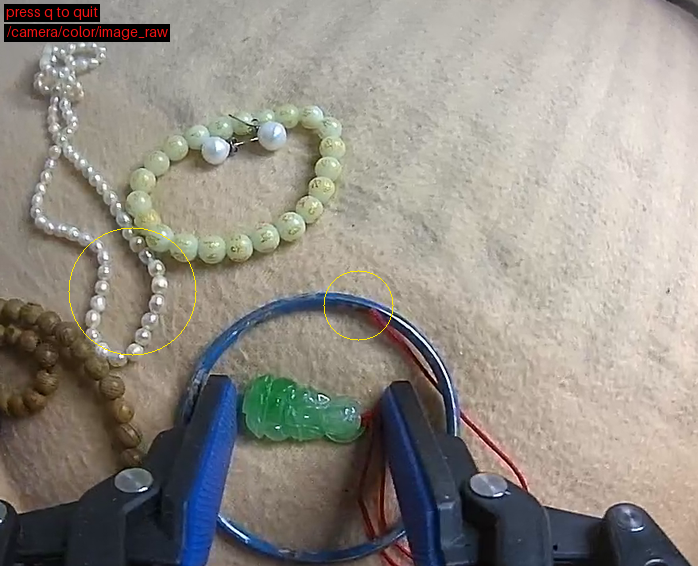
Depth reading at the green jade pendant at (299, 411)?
117 mm, roughly.
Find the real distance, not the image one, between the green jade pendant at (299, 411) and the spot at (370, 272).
Estimated: 43 mm.
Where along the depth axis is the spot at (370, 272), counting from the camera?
About 135 mm.
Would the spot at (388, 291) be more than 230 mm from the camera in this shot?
No.
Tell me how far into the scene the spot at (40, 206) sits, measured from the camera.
Roughly 130 mm from the viewpoint.
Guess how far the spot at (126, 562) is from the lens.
Its depth is about 57 mm.
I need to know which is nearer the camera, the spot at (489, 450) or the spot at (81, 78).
I'd say the spot at (489, 450).
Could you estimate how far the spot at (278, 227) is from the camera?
133 mm from the camera.
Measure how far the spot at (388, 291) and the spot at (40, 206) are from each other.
Best guess: 110 mm.
